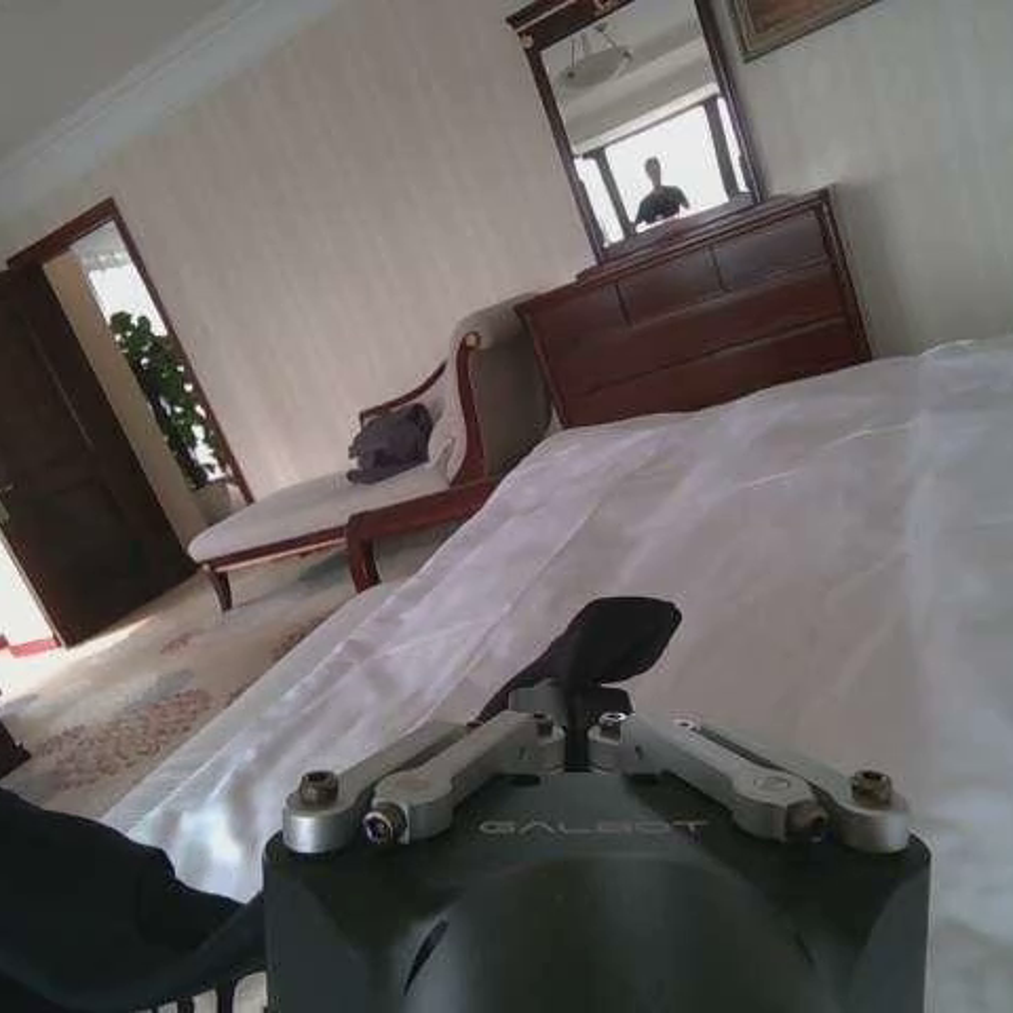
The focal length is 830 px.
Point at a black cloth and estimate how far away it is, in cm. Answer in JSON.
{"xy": [391, 442], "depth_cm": 349.8}
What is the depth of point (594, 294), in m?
3.009
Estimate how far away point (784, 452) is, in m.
1.024
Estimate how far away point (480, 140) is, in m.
3.433
